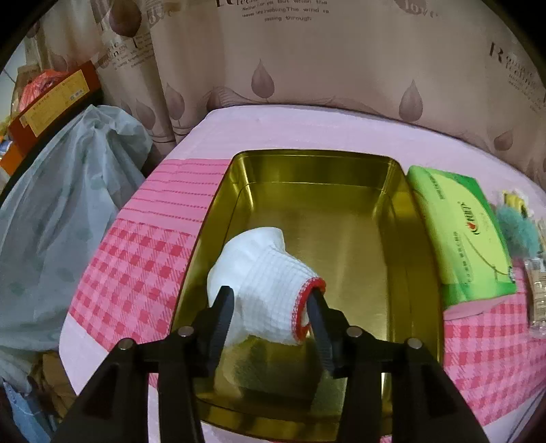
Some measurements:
> In the actual world, point <255, 55> is how far from point <267, 208> (mm)?
Around 329 mm.
> How far is it from point <328, 89> over to point <416, 153> (mm)?
Around 198 mm.
> At what distance from the camera does point <271, 398> appear (mm)?
Around 119 mm.
> Give me the range from the camera to point <208, 271>. In mm, please.
Around 158 mm.
